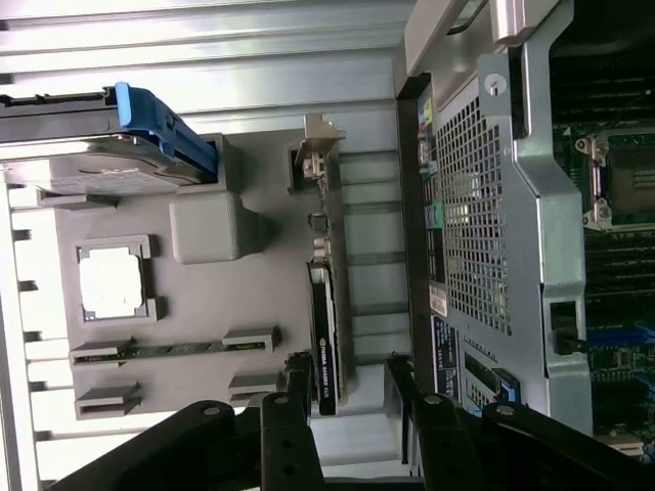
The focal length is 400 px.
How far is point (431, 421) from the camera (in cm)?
9.4
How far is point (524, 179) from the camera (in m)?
0.154
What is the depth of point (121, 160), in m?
0.182
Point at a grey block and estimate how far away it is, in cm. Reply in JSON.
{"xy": [103, 401], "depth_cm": 28.4}
